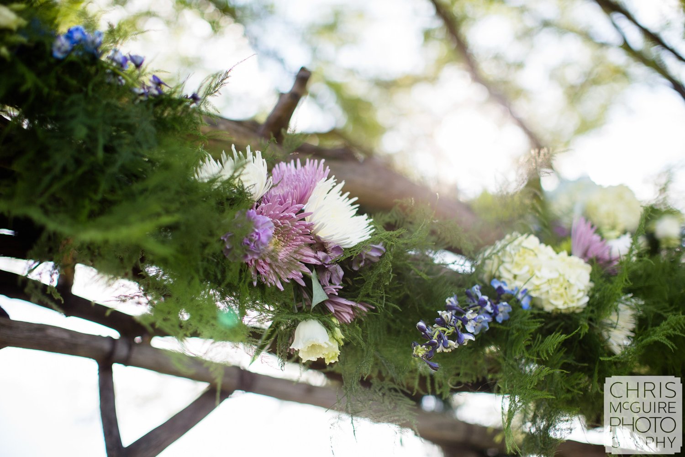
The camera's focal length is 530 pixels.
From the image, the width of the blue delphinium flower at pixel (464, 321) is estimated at 2.4in.
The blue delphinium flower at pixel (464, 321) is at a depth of 26.5in.
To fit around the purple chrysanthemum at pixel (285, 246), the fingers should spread 3.7in.
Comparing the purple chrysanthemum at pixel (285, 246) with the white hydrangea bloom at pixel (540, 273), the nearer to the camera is the purple chrysanthemum.
